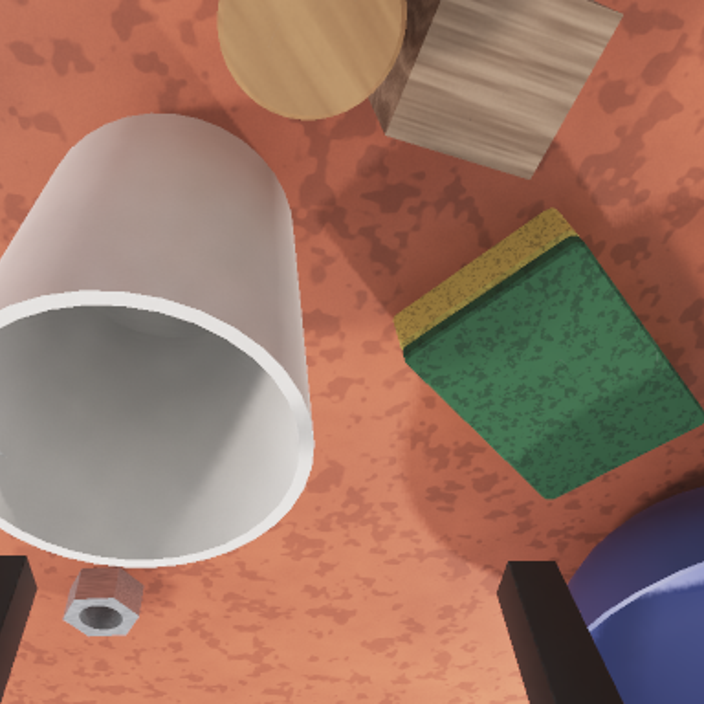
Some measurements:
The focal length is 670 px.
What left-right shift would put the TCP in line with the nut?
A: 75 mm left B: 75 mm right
A

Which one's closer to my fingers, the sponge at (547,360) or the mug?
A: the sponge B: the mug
B

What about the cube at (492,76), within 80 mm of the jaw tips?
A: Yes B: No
B

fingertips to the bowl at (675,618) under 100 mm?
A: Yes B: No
B

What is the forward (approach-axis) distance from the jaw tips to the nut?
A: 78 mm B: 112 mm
B

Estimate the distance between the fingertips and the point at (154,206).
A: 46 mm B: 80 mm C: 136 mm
B

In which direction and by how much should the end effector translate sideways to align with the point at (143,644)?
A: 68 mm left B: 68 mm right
A

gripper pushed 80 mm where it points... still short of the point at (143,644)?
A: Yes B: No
A

